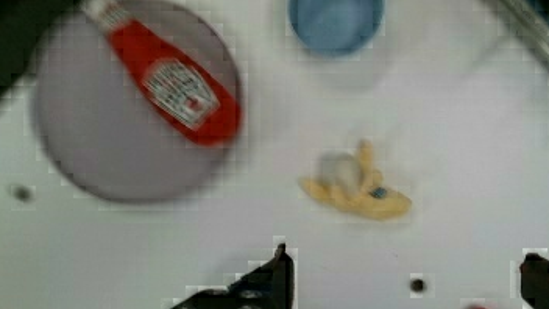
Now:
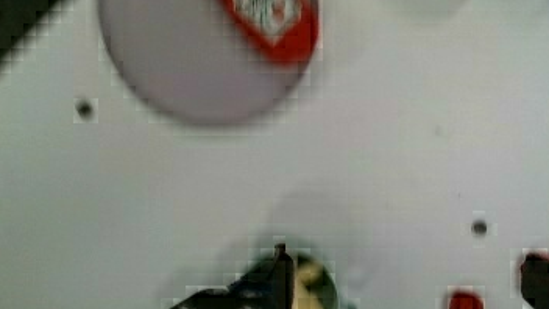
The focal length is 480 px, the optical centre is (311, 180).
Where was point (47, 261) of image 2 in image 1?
[112, 212]
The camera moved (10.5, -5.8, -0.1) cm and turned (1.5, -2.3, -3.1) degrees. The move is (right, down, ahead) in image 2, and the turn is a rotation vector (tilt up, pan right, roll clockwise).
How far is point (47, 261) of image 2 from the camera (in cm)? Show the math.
Match in image 1: (112, 212)
Lens distortion: small
Without the rotation = (112, 212) rotated by (-1.5, 2.3, 3.1) degrees = (132, 214)
Parallax in x = 132 − 47 = 85 px
Pixels from centre = 132 − 311 = -179 px
Depth = (focal length × move right − pixels from centre × move ahead) / parallax = (480 × 10.5 − (-179) × (-0.1)) / 85 = (5040 − 17.9) / 85 = 5022.1 / 85 = 59.1 cm
